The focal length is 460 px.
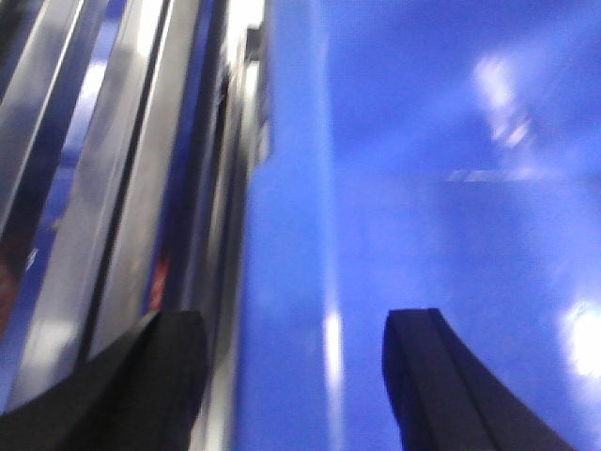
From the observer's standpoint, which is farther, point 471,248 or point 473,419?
point 471,248

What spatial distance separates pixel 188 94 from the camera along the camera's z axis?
34.3 centimetres

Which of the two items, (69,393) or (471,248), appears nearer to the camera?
(69,393)

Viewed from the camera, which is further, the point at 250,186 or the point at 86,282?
the point at 86,282

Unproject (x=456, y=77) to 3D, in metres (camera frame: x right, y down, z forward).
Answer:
(0.088, -0.067, 0.244)

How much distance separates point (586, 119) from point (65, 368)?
12.69 inches

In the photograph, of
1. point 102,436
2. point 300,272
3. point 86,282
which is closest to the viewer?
point 102,436

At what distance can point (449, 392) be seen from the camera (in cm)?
8.2

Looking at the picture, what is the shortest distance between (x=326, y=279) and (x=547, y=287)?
20.9 centimetres

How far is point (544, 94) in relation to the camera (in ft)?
0.868

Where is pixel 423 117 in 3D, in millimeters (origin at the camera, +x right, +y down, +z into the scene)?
(79, -51, 270)

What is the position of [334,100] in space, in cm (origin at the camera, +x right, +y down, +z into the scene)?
(2.6, -5.9, 26.0)

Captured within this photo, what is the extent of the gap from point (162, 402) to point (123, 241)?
20.4 cm

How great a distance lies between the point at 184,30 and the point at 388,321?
1.071 feet

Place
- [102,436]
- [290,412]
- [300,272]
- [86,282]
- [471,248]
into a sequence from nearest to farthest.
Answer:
[102,436], [290,412], [300,272], [86,282], [471,248]

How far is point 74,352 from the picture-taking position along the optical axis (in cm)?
23.3

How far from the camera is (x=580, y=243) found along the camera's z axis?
0.980 feet

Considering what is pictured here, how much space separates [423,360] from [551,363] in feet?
0.722

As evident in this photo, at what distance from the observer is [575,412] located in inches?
9.93

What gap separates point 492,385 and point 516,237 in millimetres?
244

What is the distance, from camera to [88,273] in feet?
0.831

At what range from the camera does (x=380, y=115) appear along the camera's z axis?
0.268 m

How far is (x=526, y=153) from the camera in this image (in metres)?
0.307
